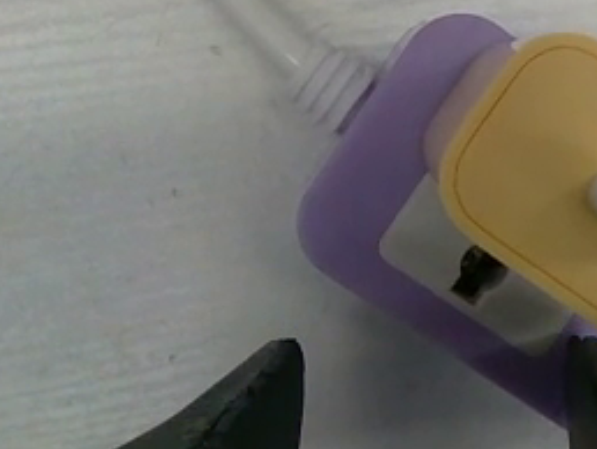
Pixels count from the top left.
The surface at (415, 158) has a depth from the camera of 137 millimeters.
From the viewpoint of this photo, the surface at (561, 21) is 166 millimeters away.
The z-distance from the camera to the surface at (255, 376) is 127 millimeters.
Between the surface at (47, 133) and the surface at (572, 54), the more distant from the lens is the surface at (47, 133).
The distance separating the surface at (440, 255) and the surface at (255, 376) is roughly 34 millimeters.
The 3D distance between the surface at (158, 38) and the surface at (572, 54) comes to 93 millimeters.
